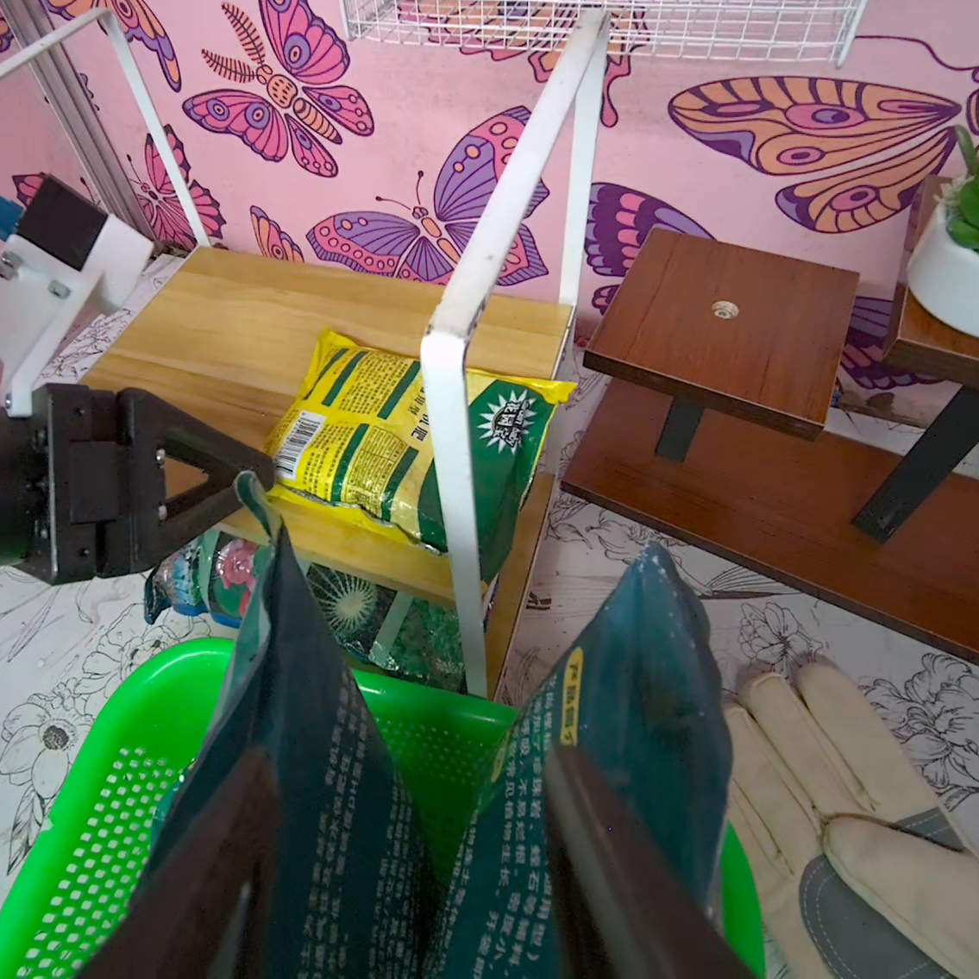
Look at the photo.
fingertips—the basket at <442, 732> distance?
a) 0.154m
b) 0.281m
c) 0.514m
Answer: b
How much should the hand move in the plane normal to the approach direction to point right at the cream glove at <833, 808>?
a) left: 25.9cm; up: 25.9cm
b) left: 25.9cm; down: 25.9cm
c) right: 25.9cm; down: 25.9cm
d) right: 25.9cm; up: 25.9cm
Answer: c
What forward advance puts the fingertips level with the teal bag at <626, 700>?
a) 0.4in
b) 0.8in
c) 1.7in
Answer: c
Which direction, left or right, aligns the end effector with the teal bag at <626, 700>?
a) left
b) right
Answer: b
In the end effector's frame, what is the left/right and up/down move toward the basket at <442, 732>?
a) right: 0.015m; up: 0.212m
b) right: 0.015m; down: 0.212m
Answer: b
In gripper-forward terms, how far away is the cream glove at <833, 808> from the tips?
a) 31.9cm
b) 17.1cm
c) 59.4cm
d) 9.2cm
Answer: b
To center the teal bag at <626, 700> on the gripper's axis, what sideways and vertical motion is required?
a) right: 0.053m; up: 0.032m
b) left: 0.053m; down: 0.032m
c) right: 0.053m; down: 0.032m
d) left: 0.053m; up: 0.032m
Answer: c
